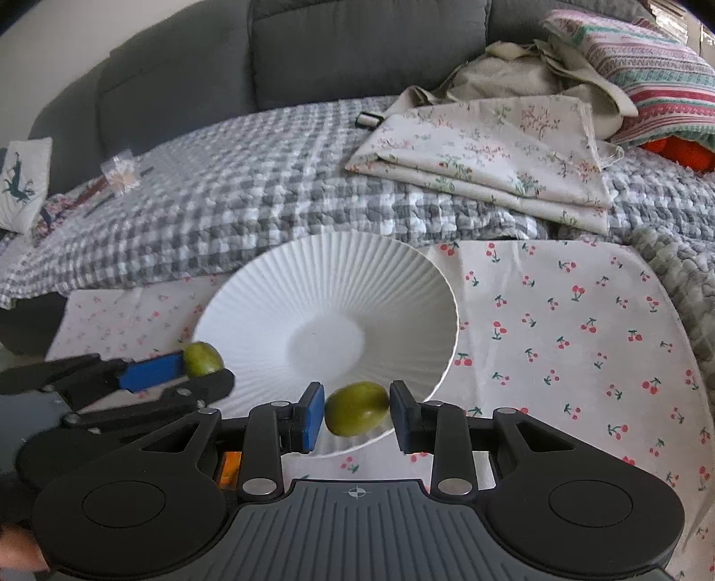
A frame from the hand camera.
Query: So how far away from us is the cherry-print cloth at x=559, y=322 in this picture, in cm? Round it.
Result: approx. 25 cm
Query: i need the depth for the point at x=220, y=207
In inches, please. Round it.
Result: approx. 15 in
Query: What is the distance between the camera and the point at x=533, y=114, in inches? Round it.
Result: approx. 14 in
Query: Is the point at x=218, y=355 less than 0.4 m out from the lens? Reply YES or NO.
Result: YES
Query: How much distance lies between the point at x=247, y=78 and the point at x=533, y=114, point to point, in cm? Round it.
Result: approx. 70 cm
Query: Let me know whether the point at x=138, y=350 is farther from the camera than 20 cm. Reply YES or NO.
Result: YES
